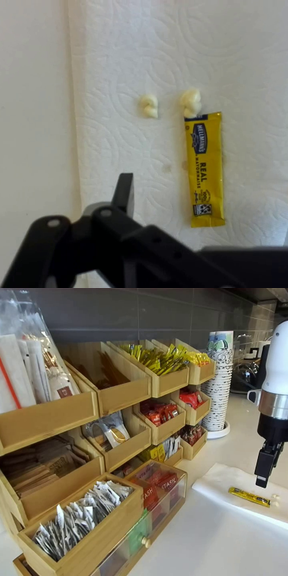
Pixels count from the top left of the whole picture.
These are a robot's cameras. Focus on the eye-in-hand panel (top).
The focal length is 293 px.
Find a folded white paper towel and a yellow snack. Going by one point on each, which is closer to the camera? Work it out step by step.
Folded white paper towel: pixel (125, 60), depth: about 21.8 cm
Yellow snack: pixel (205, 171), depth: about 24.1 cm
Comparison: 21.8 < 24.1
Answer: folded white paper towel
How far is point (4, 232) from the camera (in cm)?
28.0
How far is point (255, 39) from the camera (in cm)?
20.0
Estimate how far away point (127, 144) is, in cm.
24.0
